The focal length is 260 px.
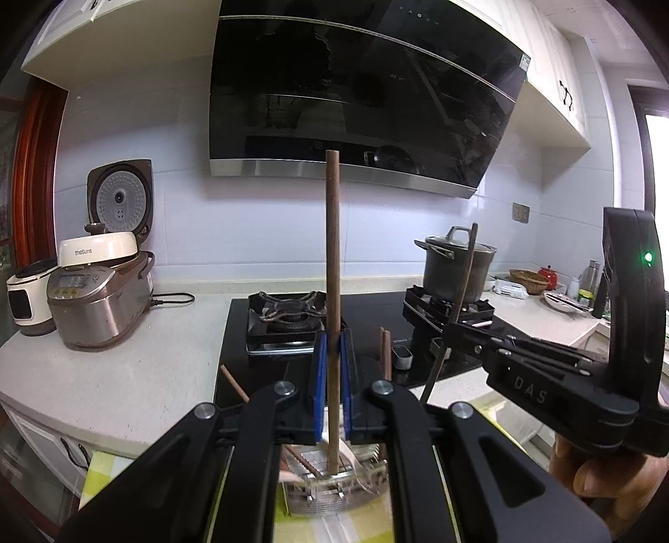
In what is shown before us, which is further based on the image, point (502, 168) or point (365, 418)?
point (502, 168)

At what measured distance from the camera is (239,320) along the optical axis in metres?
0.606

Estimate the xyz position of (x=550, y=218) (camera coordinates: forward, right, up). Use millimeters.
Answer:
(1070, 1248, 326)

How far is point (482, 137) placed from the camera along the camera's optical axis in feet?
2.159

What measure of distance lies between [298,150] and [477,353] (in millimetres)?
638

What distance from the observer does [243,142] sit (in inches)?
22.25

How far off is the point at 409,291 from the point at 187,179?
30.12 inches

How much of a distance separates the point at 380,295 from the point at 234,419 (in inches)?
31.22

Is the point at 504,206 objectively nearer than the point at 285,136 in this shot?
No

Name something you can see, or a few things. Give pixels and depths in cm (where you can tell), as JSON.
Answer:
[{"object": "metal utensil holder", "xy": [330, 493], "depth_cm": 21.6}, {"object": "range hood", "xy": [360, 91], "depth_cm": 52.2}, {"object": "open rice cooker", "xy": [100, 292]}, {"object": "white counter", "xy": [126, 359], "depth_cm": 38.9}, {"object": "brown wooden chopstick", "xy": [333, 258]}]

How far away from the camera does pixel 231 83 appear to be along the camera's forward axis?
1.438 feet

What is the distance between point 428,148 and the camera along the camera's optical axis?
2.220 feet

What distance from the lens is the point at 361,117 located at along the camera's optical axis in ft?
1.898

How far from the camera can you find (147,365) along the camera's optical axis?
1.292 ft

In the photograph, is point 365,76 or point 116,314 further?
point 365,76

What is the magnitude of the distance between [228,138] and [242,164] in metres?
0.088

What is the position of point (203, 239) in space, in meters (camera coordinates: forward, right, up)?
(0.735, -0.410, 0.111)

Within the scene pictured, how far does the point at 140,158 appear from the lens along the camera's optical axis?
1.919 ft
